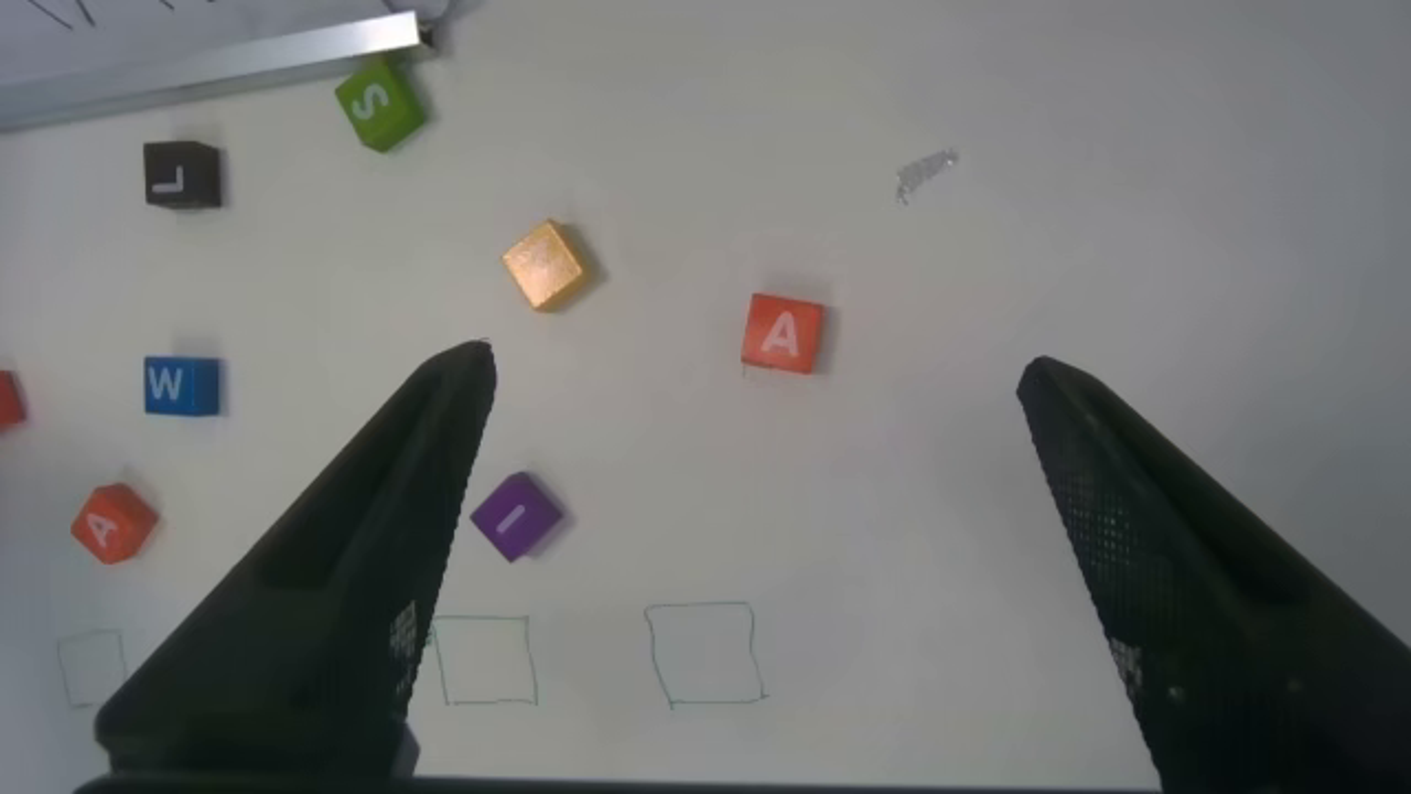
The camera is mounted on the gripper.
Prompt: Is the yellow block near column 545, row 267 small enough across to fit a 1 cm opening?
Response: no

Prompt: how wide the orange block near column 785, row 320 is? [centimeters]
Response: 3.0 cm

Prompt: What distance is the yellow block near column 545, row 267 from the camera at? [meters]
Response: 0.317 m

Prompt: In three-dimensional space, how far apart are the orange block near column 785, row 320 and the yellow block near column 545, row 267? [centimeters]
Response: 10.8 cm

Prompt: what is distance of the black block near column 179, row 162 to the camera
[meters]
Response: 0.346 m

